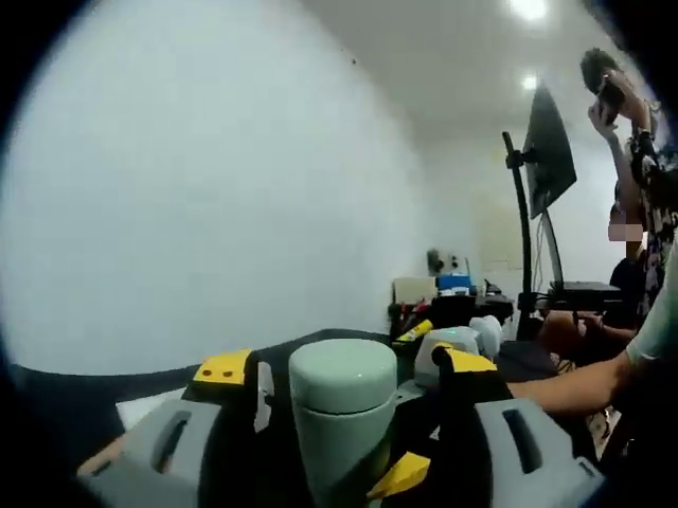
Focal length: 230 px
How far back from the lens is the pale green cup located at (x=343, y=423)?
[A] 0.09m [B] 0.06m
A
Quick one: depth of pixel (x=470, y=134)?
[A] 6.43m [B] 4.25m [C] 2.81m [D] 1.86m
D
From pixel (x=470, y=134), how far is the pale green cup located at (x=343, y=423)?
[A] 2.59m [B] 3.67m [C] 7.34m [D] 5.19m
A
